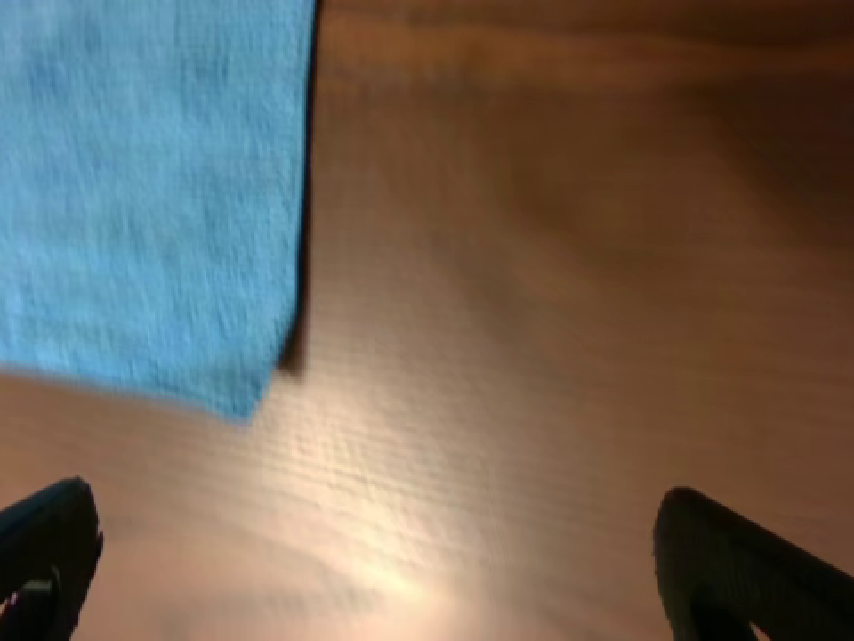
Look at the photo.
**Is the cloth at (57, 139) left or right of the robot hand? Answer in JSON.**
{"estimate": "left"}

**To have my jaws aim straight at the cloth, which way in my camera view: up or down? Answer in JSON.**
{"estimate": "up"}

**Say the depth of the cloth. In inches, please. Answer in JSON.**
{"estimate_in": 9}

